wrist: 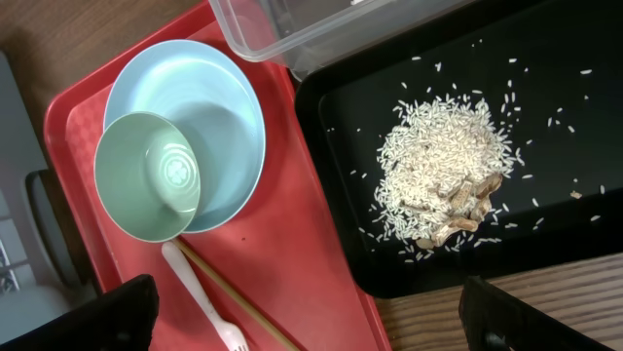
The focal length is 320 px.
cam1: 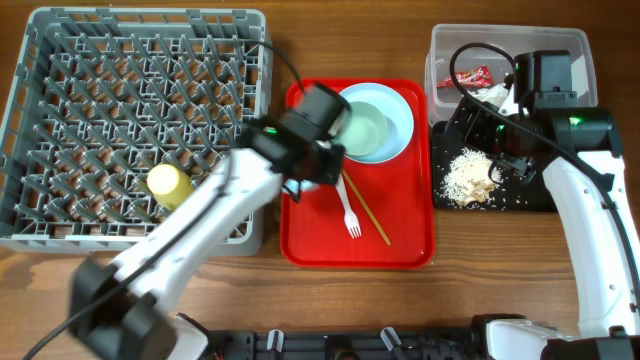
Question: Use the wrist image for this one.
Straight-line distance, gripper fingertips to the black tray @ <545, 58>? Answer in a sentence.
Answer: The separation between the fingertips and the black tray @ <545, 58> measures 25.3 cm.

